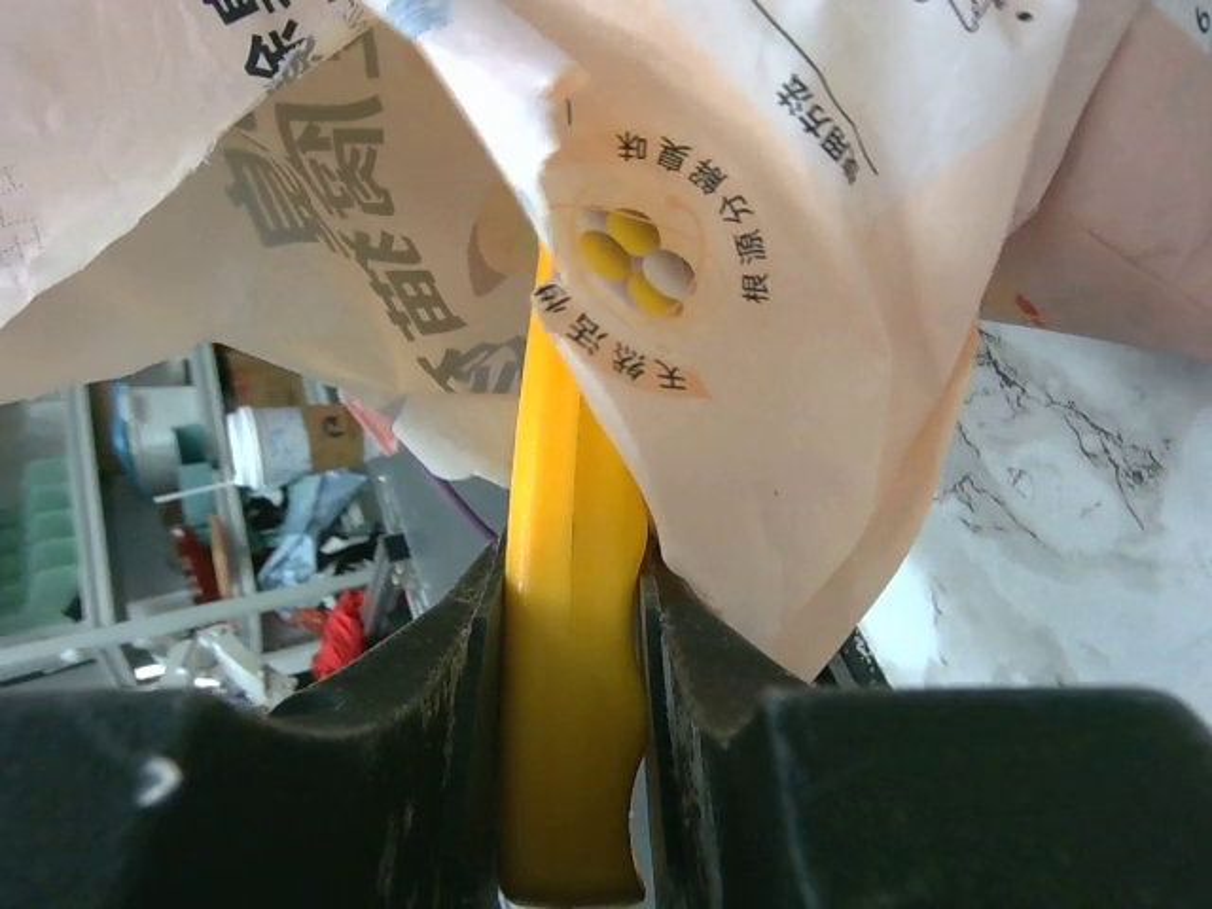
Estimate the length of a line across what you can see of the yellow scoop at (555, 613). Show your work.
Actual span ≈ 1.9 cm
Edge pixels: (504, 612), (634, 615)
Span in pixels = √((634 − 504)² + (615 − 612)²) = 130 px
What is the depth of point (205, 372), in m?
2.231
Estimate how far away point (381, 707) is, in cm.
7.0
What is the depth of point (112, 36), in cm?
9.8
